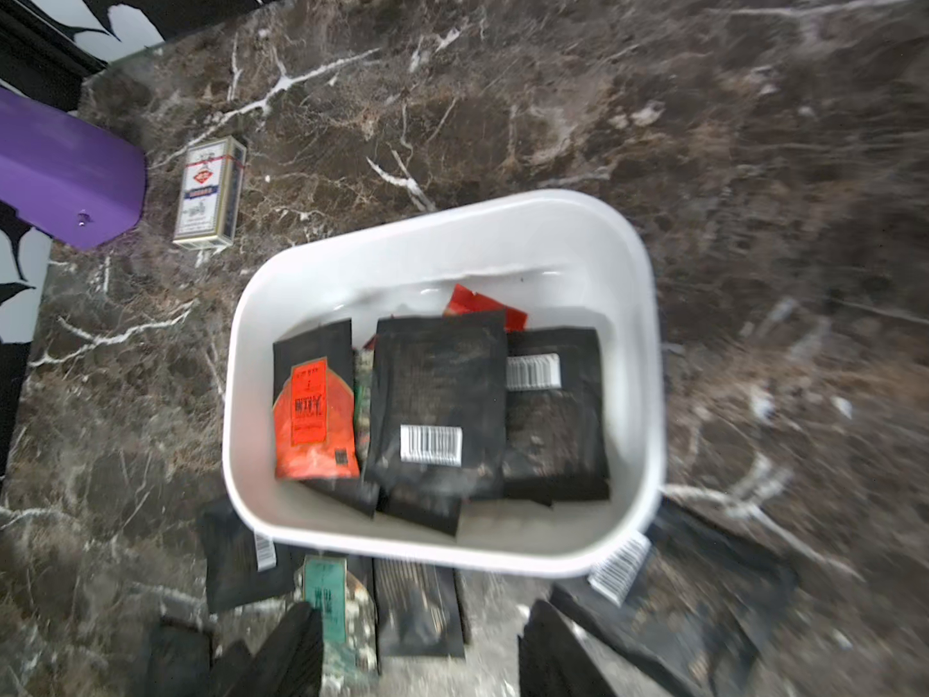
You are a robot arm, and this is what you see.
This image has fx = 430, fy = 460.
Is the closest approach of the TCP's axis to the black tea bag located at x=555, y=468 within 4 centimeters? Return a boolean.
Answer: False
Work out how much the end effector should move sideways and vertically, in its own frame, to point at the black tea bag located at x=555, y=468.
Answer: Right 7.4 centimeters and down 5.9 centimeters.
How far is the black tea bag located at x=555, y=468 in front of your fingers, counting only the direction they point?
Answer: About 12.2 centimeters.
